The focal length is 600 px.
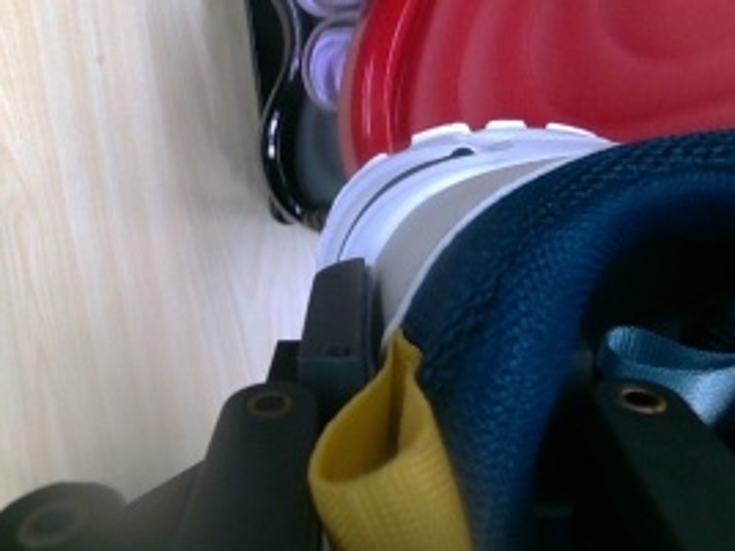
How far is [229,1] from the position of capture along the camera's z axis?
0.48 m

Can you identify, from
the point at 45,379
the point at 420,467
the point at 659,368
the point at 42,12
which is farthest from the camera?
the point at 45,379

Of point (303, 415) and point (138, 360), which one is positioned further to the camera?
point (138, 360)

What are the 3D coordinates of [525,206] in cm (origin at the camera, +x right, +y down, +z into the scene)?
(2.2, -1.0, 8.3)

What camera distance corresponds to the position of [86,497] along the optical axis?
0.06m

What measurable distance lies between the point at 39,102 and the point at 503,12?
0.38 m

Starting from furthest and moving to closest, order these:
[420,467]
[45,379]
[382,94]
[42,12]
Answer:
[45,379] > [42,12] > [382,94] > [420,467]

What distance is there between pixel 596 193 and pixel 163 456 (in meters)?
0.51

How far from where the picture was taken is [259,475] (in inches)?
2.46

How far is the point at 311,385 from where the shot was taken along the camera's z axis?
0.271 ft

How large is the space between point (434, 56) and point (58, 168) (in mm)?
361

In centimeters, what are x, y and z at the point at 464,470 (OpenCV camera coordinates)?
(1.1, 2.3, 7.0)

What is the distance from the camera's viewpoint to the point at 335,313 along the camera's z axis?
94 millimetres

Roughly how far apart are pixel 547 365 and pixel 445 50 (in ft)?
0.54

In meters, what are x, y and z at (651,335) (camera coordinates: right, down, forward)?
(0.042, 0.009, 0.089)

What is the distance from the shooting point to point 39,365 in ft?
1.56

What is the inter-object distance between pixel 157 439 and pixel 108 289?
0.446ft

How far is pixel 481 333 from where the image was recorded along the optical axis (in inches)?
2.96

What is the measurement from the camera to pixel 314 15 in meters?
0.38

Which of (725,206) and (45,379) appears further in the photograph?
(45,379)

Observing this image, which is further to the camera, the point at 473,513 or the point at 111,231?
the point at 111,231

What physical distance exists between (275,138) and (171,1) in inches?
6.65

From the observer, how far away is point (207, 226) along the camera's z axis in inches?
19.54
